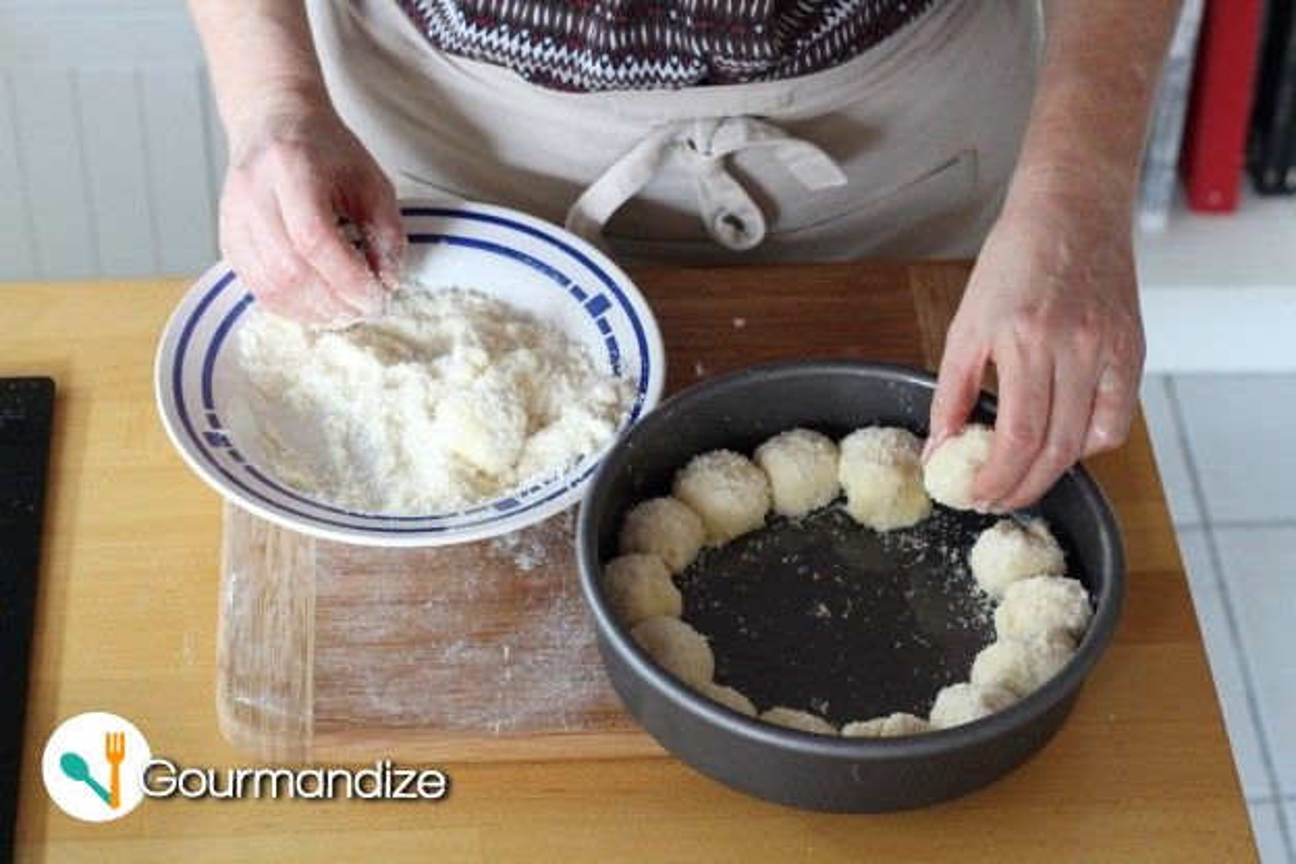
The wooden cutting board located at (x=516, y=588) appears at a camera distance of 120 cm.
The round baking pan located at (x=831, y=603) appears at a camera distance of 116 cm.
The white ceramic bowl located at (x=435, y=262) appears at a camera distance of 131 cm.
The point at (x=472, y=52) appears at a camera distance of 131 cm.
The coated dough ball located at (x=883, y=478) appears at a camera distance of 118 cm.
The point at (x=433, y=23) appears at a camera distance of 132 cm.
